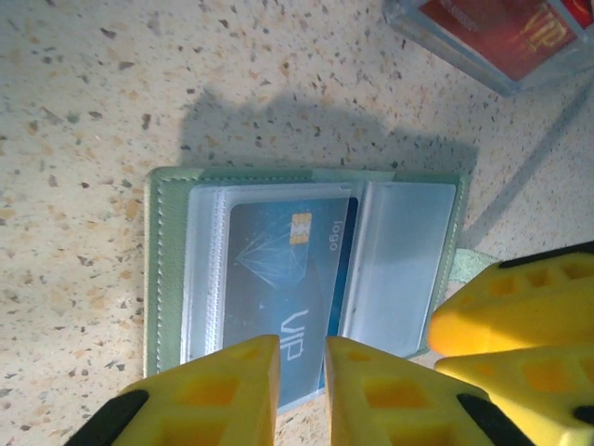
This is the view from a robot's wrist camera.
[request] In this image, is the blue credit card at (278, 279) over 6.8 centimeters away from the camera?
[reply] Yes.
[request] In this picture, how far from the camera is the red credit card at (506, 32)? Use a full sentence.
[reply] The estimated depth of the red credit card at (506, 32) from the camera is 14.9 centimeters.
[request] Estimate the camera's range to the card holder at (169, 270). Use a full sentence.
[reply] The distance between the camera and the card holder at (169, 270) comes out to 10.4 centimeters.
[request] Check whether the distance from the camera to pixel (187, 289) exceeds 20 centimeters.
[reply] No.
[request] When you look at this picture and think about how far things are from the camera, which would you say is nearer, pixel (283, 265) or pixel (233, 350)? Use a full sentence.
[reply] Between pixel (283, 265) and pixel (233, 350), the one more in the foreground is pixel (233, 350).
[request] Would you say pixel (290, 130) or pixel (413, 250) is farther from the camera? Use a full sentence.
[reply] In terms of distance to the camera, between pixel (290, 130) and pixel (413, 250) the larger belongs to pixel (413, 250).
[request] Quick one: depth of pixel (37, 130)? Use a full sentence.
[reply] From the lens, pixel (37, 130) is about 8.5 centimeters away.
